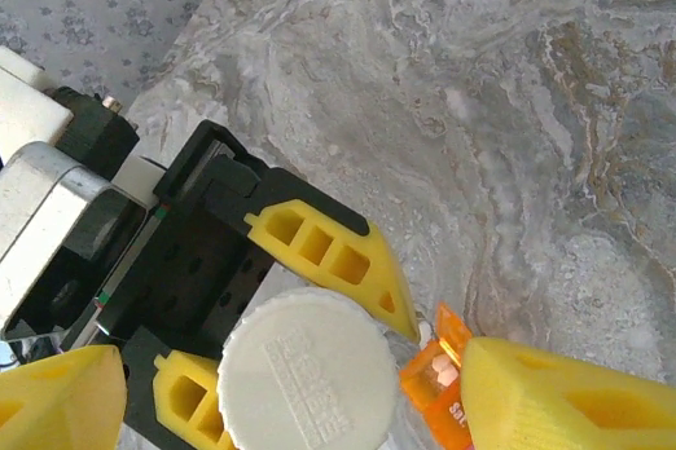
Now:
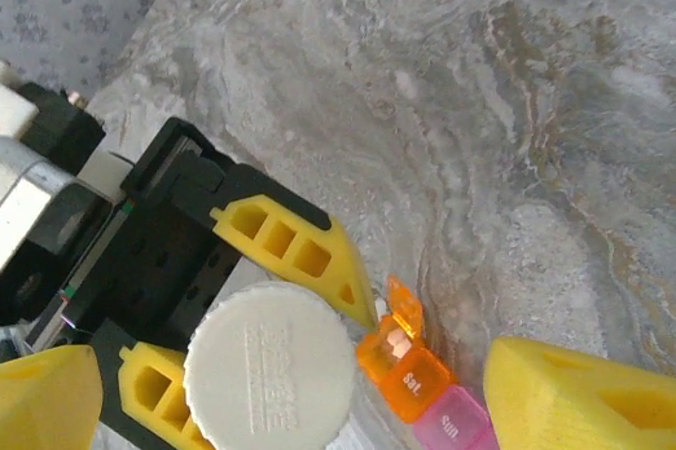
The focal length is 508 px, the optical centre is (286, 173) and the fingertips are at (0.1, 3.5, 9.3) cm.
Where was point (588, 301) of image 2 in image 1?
[650, 341]
